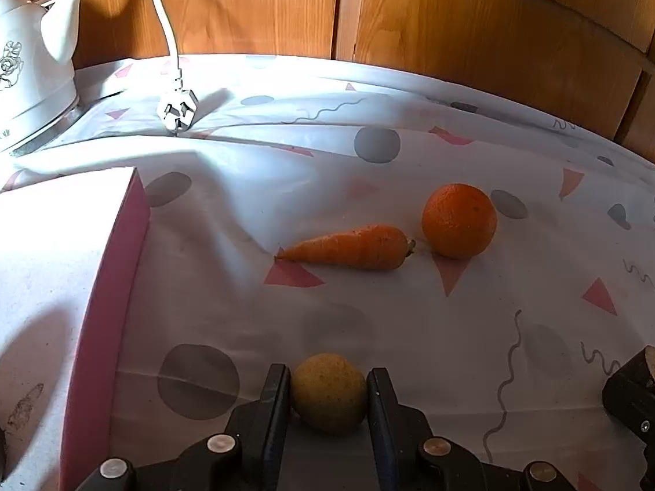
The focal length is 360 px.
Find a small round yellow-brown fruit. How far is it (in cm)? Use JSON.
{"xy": [328, 392], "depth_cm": 10.6}
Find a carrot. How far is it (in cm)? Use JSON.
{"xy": [349, 247], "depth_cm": 15.6}
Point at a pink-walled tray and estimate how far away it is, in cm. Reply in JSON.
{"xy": [108, 297], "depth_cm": 11.2}
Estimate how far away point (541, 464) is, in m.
0.065
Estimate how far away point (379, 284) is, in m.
0.159
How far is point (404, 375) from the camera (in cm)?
12.9
